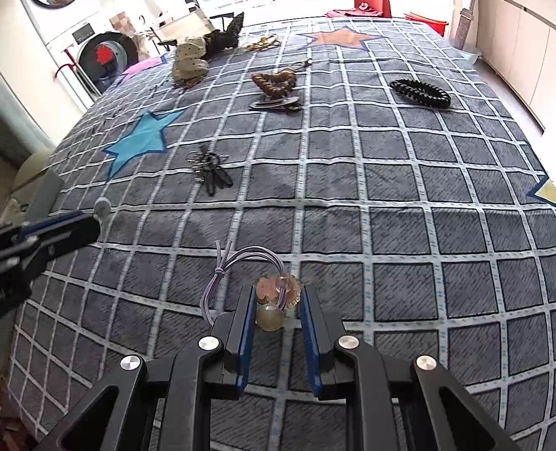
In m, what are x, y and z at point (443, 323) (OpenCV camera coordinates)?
(0.089, 0.052, 0.112)

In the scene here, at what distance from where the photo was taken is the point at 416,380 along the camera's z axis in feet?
0.194

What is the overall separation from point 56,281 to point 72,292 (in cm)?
4.1

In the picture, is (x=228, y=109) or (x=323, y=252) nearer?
(x=323, y=252)

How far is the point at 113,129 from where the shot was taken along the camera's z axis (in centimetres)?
31.7

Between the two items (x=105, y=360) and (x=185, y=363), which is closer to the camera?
(x=185, y=363)

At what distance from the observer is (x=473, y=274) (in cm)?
12.1

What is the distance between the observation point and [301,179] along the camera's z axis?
7.17 inches

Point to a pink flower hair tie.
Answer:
[277, 289]

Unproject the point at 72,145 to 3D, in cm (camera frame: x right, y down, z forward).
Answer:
(-37.2, -14.8, 34.8)

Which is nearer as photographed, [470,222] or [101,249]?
[470,222]

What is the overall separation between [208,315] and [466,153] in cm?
22.6

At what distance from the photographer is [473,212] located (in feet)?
0.459

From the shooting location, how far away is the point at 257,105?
0.248 metres

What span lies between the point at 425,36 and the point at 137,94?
0.526 metres

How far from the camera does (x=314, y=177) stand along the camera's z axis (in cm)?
18.1

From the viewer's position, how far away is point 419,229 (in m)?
0.144

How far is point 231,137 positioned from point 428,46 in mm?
351
